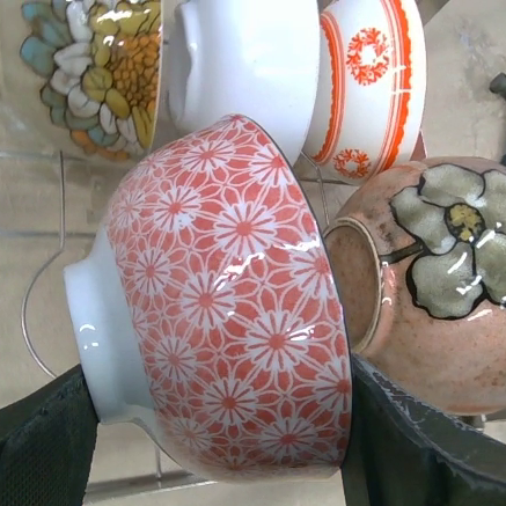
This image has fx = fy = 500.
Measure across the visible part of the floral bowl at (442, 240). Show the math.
True span ≈ 11.6 cm
Edge pixels: (422, 162), (486, 413)
Span in the image = √((486 - 422)² + (413 - 162)²) = 259 px
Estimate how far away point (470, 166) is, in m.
0.219
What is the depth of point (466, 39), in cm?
48.6
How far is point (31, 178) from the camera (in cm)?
28.9
